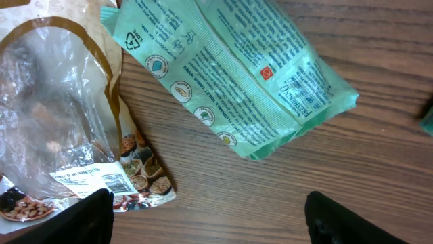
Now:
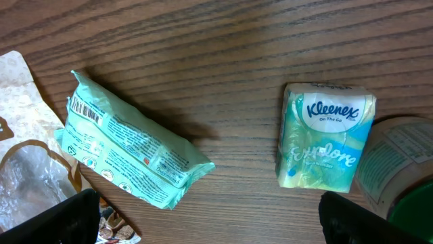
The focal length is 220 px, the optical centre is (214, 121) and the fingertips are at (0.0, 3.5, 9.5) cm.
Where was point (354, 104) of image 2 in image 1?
out of view
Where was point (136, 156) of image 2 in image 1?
[250, 62]
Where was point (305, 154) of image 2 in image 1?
out of view
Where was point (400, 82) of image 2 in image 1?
out of view
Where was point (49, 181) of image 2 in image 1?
[74, 91]
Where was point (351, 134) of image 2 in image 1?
out of view
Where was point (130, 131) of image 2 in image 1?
[265, 12]
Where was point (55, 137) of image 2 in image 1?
[101, 19]
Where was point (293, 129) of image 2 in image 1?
out of view
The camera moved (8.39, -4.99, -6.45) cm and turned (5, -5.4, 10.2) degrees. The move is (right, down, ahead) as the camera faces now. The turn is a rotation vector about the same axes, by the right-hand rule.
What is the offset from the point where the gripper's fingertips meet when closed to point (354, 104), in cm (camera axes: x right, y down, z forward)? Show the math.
Same point in image 1: out of view, so can't triangulate
Depth ~ 12.9 cm
Right of the camera = (x - centre x) * depth / focal length = (354 - 214) * 12.9 / 220 = 8.2 cm
Down from the camera = (y - centre y) * depth / focal length = (104 - 121) * 12.9 / 220 = -1.0 cm
Offset = (right, down, depth) - fingertips = (8.2, -1.0, 12.9) - (0.0, 3.5, 9.5) = (8.2, -4.5, 3.4) cm
Is that point where the fingertips would close? no
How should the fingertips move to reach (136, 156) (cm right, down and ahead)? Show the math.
Same point in image 1: (250, 62)
Lens distortion: small
Corrected for the turn = (250, 62) rotated by (-5, 5.4, -10.2) degrees = (261, 74)
Shift in x = 261 - 136 = 125 px
Pixels from centre = 261 - 214 = 47 px
Depth = (focal length * move right - pixels from centre * move ahead) / shift = (220 * 8.39 - 47 * (-6.45)) / 125 = (1845.8 - (-303.15)) / 125 = 2148.95 / 125 = 17.2 cm
Right of the camera = (x - centre x) * depth / focal length = (136 - 214) * 17.2 / 220 = -6.1 cm
Down from the camera = (y - centre y) * depth / focal length = (156 - 121) * 17.2 / 220 = 2.7 cm
Offset = (right, down, depth) - fingertips = (-6.1, 2.7, 17.2) - (0.0, 3.5, 9.5) = (-6.1, -0.8, 7.7) cm
Is that point where the fingertips would close? no
